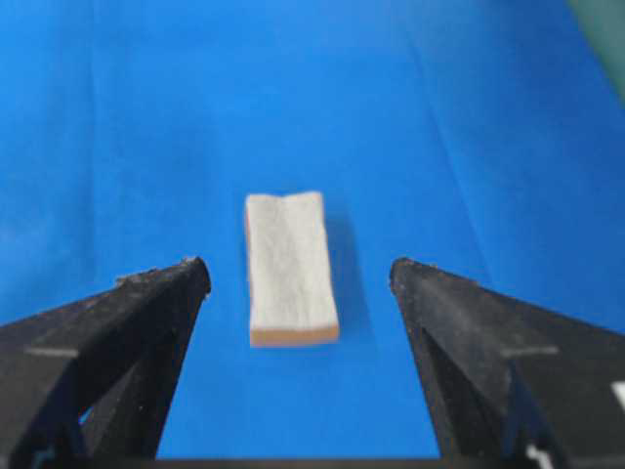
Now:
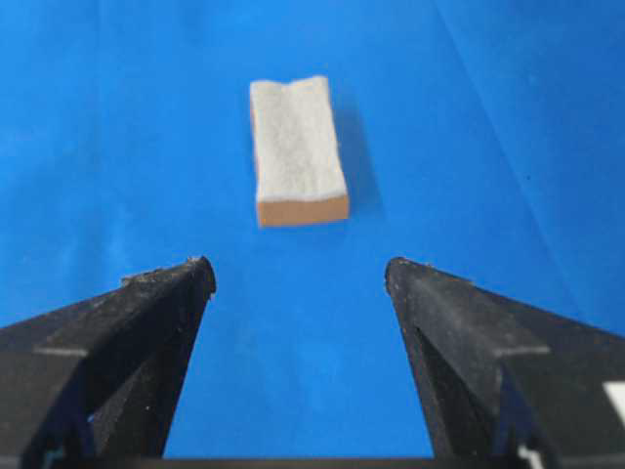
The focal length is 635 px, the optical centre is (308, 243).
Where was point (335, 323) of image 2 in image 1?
[322, 455]
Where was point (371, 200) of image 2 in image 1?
[360, 322]
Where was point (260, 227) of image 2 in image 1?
[253, 346]
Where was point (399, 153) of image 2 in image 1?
hidden
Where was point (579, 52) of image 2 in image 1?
[562, 166]
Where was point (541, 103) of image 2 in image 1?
[524, 221]
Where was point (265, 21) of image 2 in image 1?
[261, 117]
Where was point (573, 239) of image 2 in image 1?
hidden
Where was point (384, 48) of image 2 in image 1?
[376, 153]
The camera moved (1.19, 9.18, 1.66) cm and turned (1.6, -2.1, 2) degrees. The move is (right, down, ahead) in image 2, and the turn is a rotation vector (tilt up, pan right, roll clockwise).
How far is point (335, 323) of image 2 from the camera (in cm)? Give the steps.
Match in image 1: (322, 455)
Lens distortion: small
Corrected for the turn = (322, 455) rotated by (-1.6, 2.1, -2) degrees = (353, 474)
Disparity in y = 474 - 323 = 151 px
Pixels from centre = 474 - 243 = 231 px
Depth = (focal length * move down - pixels from centre * move ahead) / disparity = (635 * 9.18 - 231 * 1.66) / 151 = (5829.3 - 383.46) / 151 = 5445.84 / 151 = 36.1 cm
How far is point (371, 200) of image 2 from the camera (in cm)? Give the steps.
Match in image 1: (360, 322)
Lens distortion: small
Corrected for the turn = (360, 322) rotated by (-1.6, 2.1, -2) degrees = (387, 338)
Disparity in y = 338 - 200 = 138 px
Pixels from centre = 338 - 243 = 95 px
Depth = (focal length * move down - pixels from centre * move ahead) / disparity = (635 * 9.18 - 95 * 1.66) / 138 = (5829.3 - 157.7) / 138 = 5671.6 / 138 = 41.1 cm
